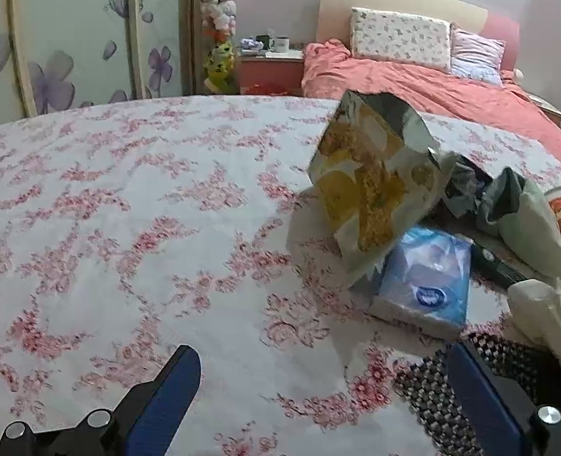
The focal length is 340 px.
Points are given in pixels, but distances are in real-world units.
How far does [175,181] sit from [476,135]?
39.8 cm

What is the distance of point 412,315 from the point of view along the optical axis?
0.17m

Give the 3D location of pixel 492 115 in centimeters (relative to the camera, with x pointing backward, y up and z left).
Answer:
(-134.8, 58.1, -101.2)

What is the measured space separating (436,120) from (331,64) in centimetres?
143.7

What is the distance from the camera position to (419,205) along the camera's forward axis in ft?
0.54

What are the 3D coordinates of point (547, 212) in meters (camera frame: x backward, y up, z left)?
(-0.198, 0.017, -0.201)

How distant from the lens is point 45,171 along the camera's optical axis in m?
0.31

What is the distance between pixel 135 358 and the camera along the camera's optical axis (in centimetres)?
15.9

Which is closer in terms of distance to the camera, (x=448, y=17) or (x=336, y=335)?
(x=336, y=335)

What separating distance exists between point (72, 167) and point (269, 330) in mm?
288

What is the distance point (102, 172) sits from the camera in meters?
0.30

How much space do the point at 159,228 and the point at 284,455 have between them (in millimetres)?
175

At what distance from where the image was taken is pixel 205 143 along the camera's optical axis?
1.117ft

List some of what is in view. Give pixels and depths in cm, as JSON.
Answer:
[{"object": "tissue pack", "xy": [427, 283], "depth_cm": 17.6}, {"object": "floral cloth", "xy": [81, 255], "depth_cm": 21.5}]

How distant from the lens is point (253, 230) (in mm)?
237

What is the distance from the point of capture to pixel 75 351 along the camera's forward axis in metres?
0.16

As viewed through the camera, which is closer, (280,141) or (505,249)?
(505,249)

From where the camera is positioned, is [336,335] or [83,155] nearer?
[336,335]
